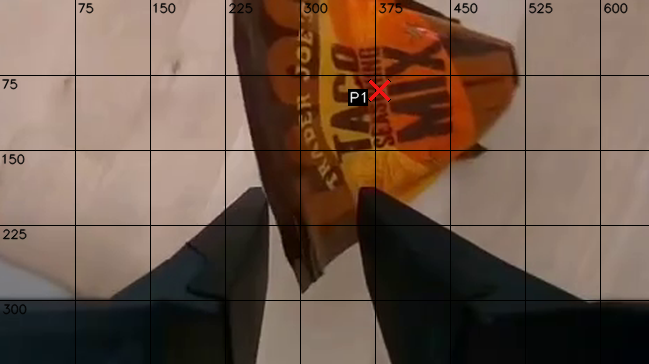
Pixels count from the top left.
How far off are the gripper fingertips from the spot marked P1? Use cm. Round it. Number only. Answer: 4
